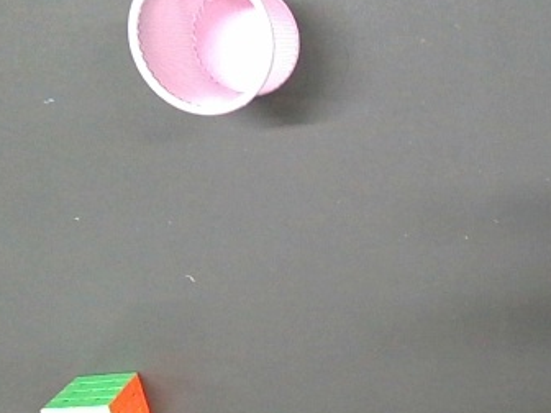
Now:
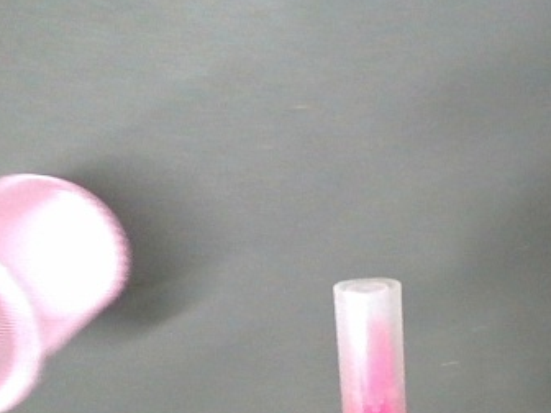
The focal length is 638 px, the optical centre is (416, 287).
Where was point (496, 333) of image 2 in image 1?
[514, 231]
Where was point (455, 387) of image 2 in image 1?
[470, 258]
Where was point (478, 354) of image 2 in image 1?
[496, 241]
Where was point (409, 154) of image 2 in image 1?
[516, 90]
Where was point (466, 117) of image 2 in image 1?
out of view
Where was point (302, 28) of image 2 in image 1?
out of view
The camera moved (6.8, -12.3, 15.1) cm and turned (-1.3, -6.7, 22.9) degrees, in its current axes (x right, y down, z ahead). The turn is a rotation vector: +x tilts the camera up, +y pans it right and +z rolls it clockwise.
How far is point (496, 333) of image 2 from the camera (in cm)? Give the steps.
Same point in image 1: (514, 231)
Lens distortion: small
With the camera's turn undone = (514, 231) rotated by (1.3, 6.7, -22.9) degrees = (557, 166)
Shift in y = 166 - 333 = -167 px
Pixels from centre = 166 - 287 = -121 px
Depth = (focal length × move down - pixels from centre × move ahead) / shift = (638 × (-12.3) - (-121) × 15.1) / (-167) = (-7847.4 - (-1827.1)) / (-167) = -6020.3 / (-167) = 36.0 cm
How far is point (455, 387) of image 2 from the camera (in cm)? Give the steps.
Same point in image 1: (470, 258)
Lens distortion: small
With the camera's turn undone = (470, 258) rotated by (1.3, 6.7, -22.9) degrees = (526, 209)
Shift in y = 209 - 387 = -178 px
Pixels from centre = 209 - 287 = -78 px
Depth = (focal length × move down - pixels from centre × move ahead) / shift = (638 × (-12.3) - (-78) × 15.1) / (-178) = (-7847.4 - (-1177.8)) / (-178) = -6669.6 / (-178) = 37.5 cm
